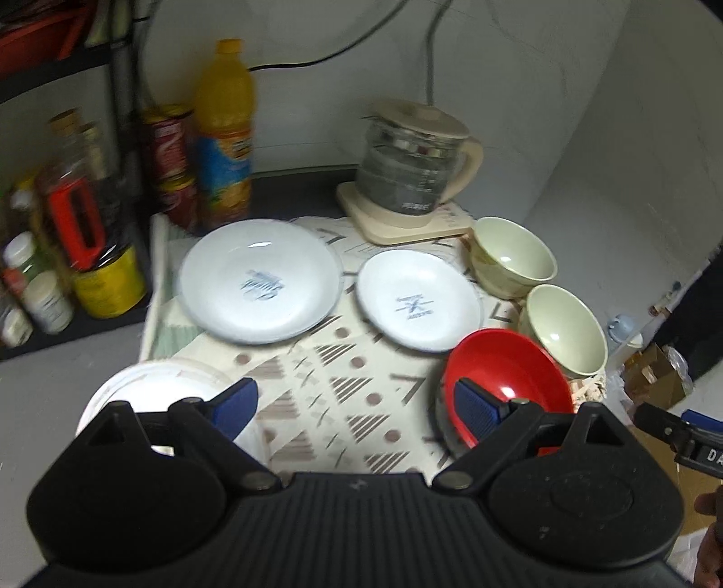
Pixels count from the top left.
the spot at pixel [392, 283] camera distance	46 centimeters
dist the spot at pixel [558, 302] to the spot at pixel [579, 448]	45 centimeters
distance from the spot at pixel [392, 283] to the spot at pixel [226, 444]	40 centimeters
